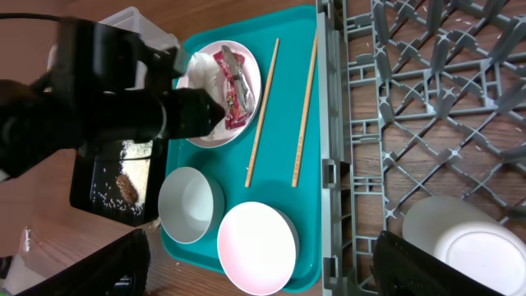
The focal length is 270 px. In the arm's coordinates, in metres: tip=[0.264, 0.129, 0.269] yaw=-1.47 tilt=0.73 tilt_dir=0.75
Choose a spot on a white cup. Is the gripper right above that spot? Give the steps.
White cup: at (460, 246)
Where the gripper would land: (364, 201)
Error right in the picture ≈ 0.078 m
Error up in the picture ≈ -0.021 m
Picture right, in the arm's axes = (cos(yaw), sin(yaw)) = (cos(-1.47), sin(-1.47)) = (0.101, -0.995)
Picture up, in the arm's axes = (-sin(yaw), cos(yaw)) = (0.995, 0.101)
Move = error right × picture right + error up × picture up = 0.078 × (0.101, -0.995) + (-0.021) × (0.995, 0.101) = (-0.013, -0.080) m
Target = tip + move = (0.264, 0.129) + (-0.013, -0.080) = (0.251, 0.049) m
Distance to move = √((-0.013)² + (-0.080)²) = 0.081 m
Lined up (within 0.02 m)? 0.081 ≥ 0.02, so no
